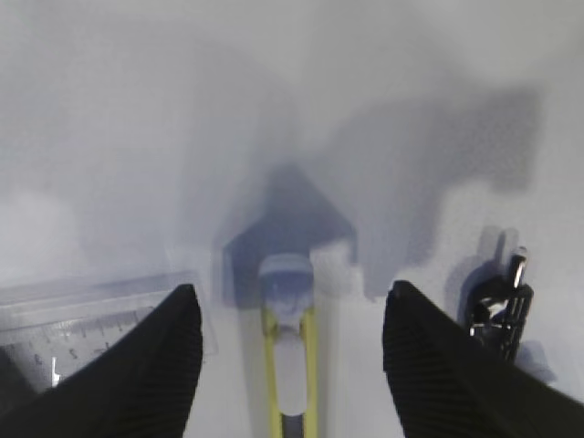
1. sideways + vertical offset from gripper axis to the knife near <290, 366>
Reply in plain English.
I'd say 0.0 centimetres right and 2.1 centimetres down.
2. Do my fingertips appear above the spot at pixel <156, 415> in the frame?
Yes.
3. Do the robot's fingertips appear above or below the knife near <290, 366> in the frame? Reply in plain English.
In the frame, the robot's fingertips are above the knife near <290, 366>.
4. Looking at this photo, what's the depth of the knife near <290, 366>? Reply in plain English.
About 12.6 centimetres from the camera.
